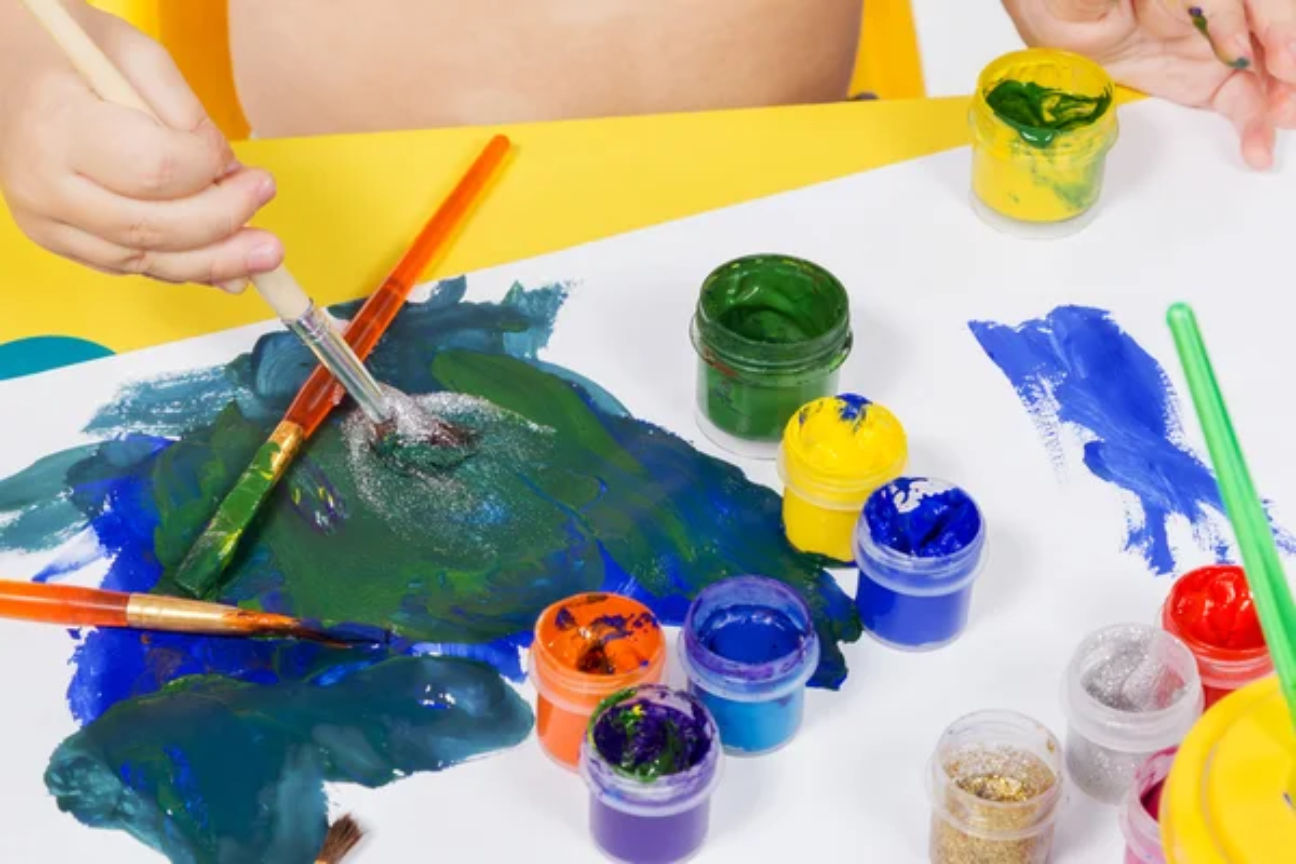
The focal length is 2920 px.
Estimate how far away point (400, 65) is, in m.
0.884
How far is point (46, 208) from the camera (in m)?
0.755
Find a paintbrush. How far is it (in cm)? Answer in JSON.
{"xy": [327, 387], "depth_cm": 77.3}
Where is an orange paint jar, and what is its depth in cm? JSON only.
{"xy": [588, 664], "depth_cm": 68.7}
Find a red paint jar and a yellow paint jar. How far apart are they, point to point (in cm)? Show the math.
Red paint jar: pixel (1219, 629), depth ≈ 69.2 cm
Yellow paint jar: pixel (1040, 141), depth ≈ 79.6 cm
Gap across the image ≈ 12.9 cm
Depth gap = 79.6 - 69.2 = 10.4 cm
Straight-line distance = √(gap across the image² + depth gap²) = √(12.9² + 10.4²) = 16.6 cm
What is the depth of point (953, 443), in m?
0.763
